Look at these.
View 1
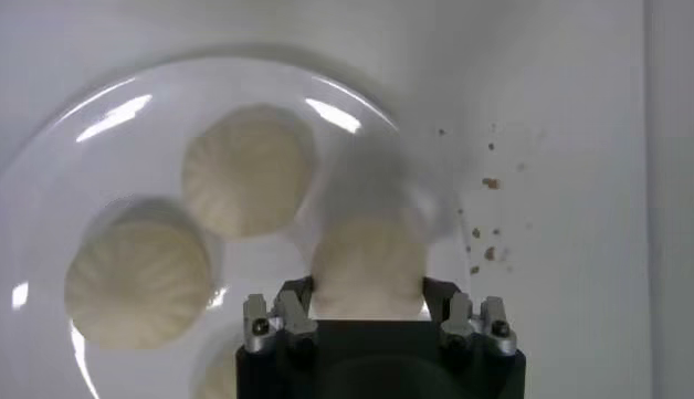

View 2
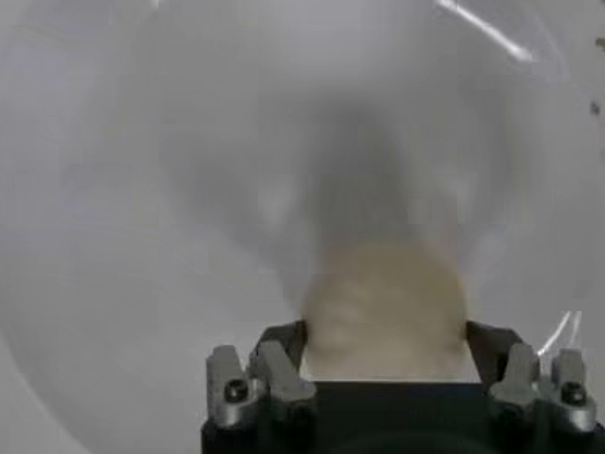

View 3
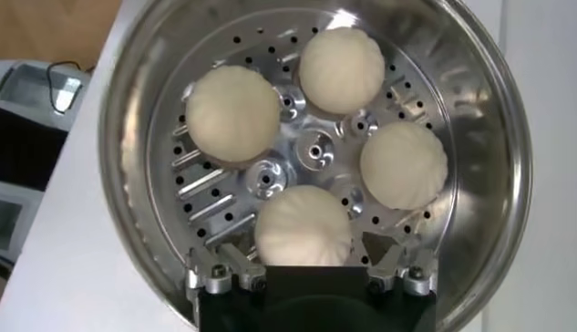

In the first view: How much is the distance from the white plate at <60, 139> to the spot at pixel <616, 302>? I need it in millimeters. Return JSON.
{"value_mm": 493}
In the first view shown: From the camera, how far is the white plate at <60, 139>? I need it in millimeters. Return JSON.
{"value_mm": 256}
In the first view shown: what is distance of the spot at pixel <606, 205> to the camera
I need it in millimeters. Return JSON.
{"value_mm": 347}
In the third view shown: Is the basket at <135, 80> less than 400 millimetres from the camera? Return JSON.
{"value": true}
